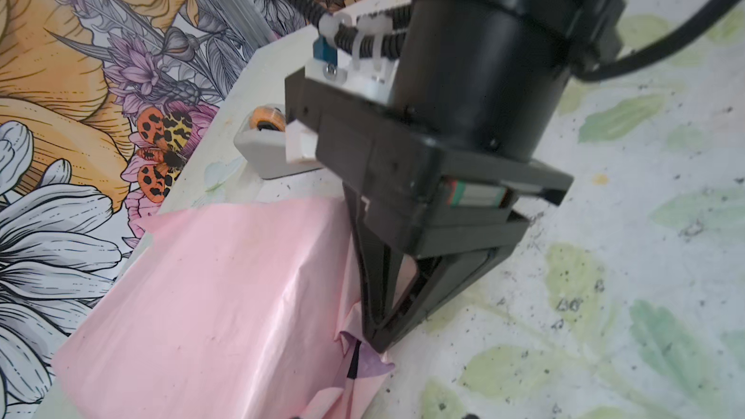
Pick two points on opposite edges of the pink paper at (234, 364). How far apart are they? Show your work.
True span ≈ 17.5 cm
Endpoints: (68, 395), (354, 342)
Apparent span = √((354 - 68)² + (395 - 342)²) = 291 px
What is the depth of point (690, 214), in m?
0.165
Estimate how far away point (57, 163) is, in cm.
40.3
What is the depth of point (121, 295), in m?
0.219
